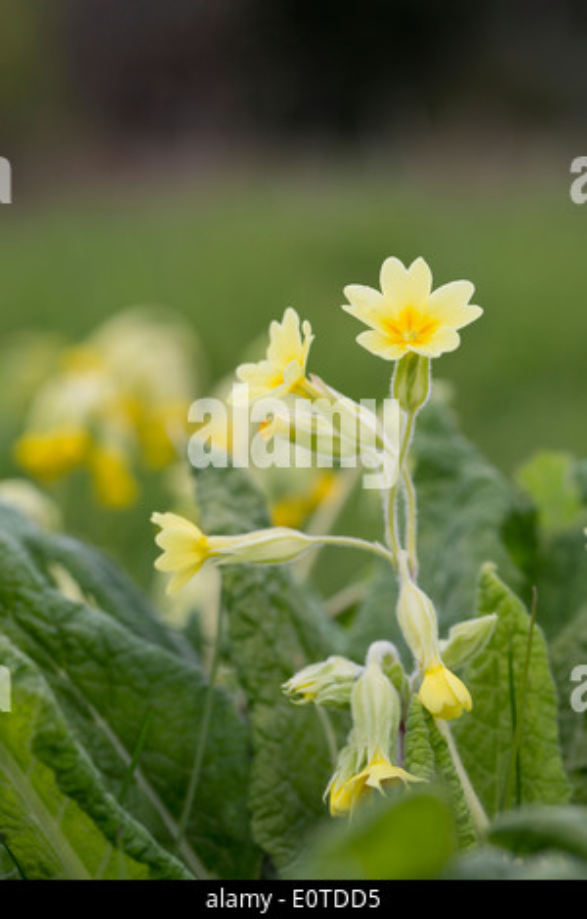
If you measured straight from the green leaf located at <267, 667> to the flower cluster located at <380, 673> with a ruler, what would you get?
Approximately 59 millimetres.
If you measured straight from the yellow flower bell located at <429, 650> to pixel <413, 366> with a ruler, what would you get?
Approximately 43 millimetres.
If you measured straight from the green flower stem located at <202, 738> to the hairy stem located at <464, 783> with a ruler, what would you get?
Approximately 53 millimetres.
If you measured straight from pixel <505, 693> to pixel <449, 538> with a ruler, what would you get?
Approximately 76 millimetres.
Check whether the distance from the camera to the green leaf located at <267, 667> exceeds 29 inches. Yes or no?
No.
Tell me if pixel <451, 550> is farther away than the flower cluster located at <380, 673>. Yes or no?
Yes.
